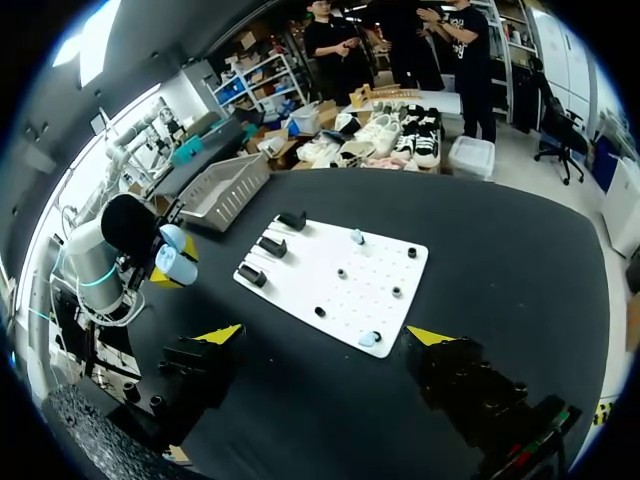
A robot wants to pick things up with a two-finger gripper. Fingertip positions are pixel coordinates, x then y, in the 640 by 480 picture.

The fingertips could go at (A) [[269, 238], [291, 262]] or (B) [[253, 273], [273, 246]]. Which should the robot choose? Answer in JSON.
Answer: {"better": "A", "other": "finger_hits_object"}

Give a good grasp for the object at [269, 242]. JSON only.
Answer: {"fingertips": [[267, 266], [287, 238]]}

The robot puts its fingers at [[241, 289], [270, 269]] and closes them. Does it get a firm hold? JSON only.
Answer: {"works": true}

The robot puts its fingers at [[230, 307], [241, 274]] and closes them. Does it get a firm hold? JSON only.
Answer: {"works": false, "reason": "slips"}

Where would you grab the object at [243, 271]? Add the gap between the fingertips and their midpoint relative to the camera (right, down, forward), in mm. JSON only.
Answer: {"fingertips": [[249, 290], [263, 268]], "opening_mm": 43, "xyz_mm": [-112, 47, 335]}

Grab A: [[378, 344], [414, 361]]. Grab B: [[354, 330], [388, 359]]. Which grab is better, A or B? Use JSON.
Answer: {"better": "B", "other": "finger_hits_object"}

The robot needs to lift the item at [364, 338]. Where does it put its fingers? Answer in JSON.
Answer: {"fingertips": [[354, 335], [389, 351]]}

